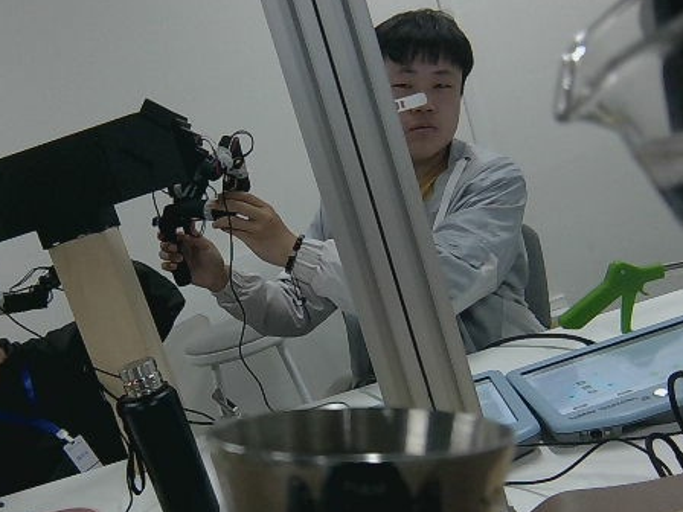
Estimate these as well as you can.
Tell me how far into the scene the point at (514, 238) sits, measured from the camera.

Estimated at 49.9 inches.

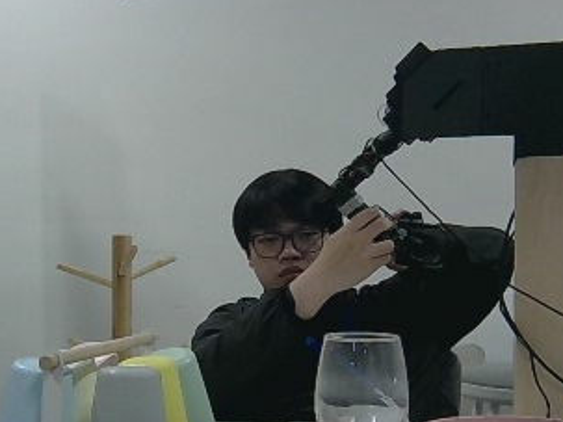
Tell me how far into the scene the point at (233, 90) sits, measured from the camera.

Estimated at 103.0 inches.

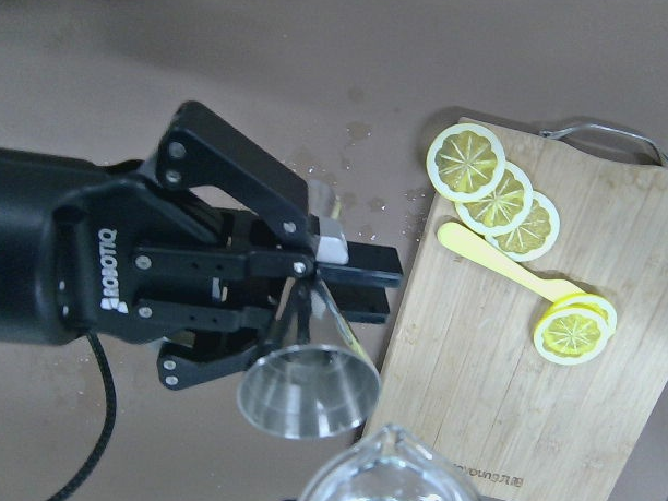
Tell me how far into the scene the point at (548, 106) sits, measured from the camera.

Estimated at 15.2 inches.

